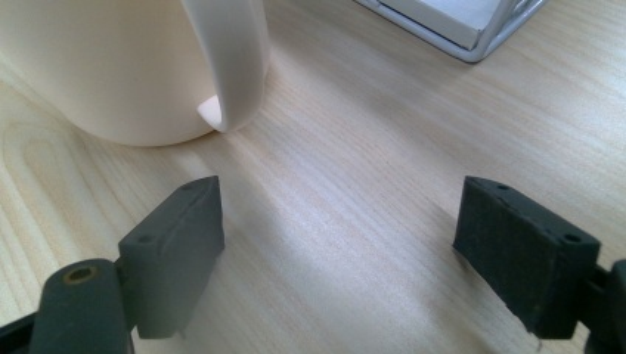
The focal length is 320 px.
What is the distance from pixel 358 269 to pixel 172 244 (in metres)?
0.06

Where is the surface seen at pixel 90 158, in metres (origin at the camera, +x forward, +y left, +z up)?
(0.119, 0.083, 0.007)

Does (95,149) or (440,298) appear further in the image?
(95,149)

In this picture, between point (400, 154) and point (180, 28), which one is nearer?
point (180, 28)

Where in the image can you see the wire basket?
(473, 28)

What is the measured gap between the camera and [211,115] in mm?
105

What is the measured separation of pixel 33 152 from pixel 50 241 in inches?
1.57

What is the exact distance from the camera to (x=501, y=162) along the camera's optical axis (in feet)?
0.39

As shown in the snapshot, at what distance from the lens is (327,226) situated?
106mm

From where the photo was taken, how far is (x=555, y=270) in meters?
0.06

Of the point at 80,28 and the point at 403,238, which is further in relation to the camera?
the point at 403,238

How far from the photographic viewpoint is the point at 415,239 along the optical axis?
0.10m

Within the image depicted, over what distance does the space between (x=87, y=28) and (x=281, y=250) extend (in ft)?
0.26

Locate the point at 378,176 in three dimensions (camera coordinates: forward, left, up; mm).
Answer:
(116, -24, 0)

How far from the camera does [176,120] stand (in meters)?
0.11

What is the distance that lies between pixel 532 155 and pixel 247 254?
11.0 cm

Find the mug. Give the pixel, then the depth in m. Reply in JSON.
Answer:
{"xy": [111, 67], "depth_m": 0.088}

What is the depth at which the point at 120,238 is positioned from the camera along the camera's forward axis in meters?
0.10

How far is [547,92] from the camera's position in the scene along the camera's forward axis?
0.14 m
